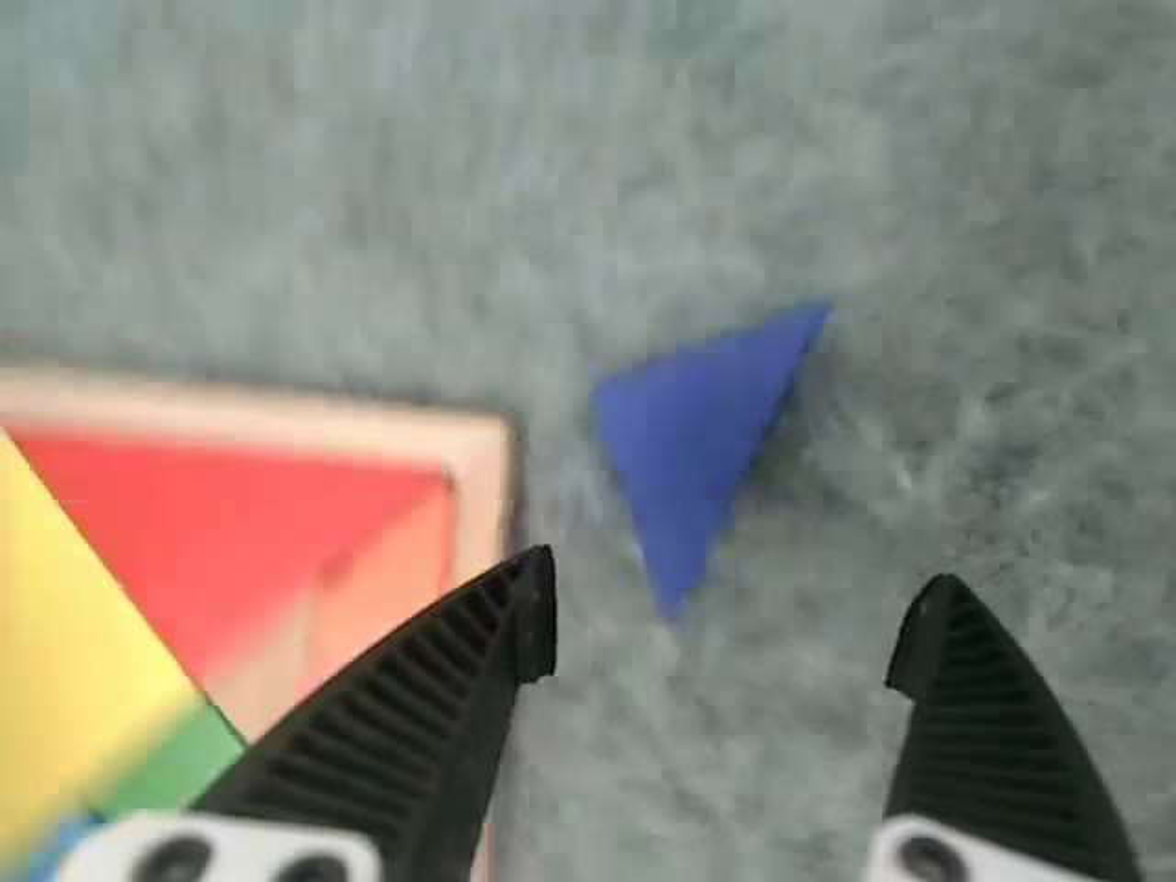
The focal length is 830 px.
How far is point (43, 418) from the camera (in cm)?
18.5
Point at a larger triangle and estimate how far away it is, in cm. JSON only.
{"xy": [210, 533], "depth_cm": 17.8}
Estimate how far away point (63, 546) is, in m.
0.184
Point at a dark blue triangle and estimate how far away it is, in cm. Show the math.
Location: (684, 421)
Edge pixels: (597, 388), (750, 460)
Size in the image = sqrt((750 - 597)^2 + (460 - 388)^2) = 169 px
True size ≈ 3.4 cm
Distance = focal length * true size / size in the image = 830 * 3.4 / 169 = 16.7 cm
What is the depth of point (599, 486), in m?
0.175
